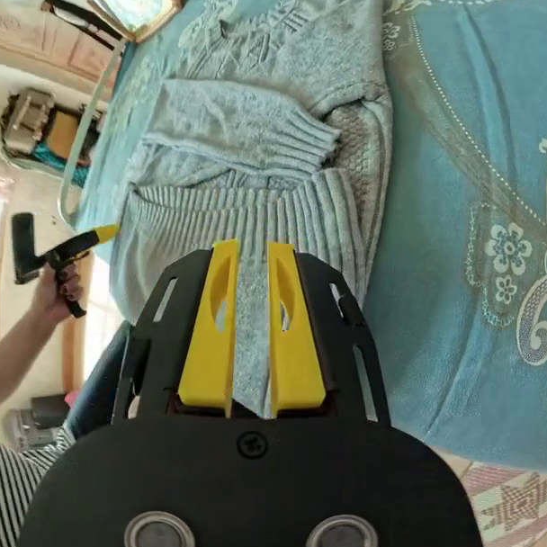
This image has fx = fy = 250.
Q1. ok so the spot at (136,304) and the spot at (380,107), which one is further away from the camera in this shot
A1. the spot at (136,304)

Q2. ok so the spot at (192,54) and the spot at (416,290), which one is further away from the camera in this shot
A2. the spot at (192,54)

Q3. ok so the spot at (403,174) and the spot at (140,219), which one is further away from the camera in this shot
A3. the spot at (140,219)

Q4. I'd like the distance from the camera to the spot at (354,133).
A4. ~19.0 centimetres

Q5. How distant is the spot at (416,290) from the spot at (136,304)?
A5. ~38.3 centimetres

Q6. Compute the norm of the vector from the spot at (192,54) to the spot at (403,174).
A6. ~50.6 centimetres

